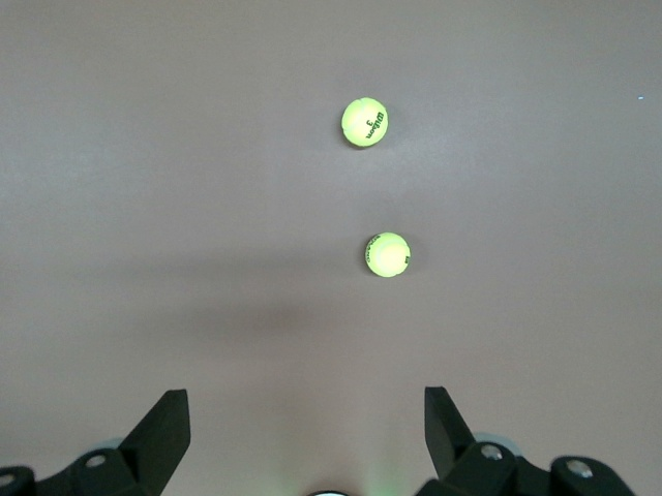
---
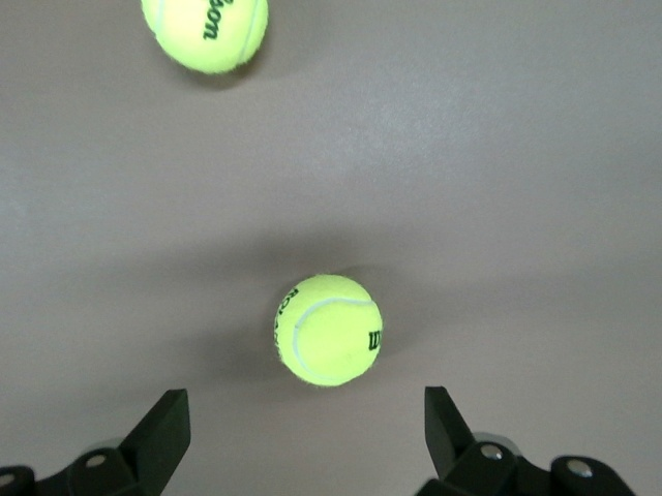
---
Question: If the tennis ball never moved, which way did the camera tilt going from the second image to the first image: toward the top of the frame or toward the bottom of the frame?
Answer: Toward the bottom of the frame.

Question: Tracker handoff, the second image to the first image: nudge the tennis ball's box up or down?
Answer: Up.

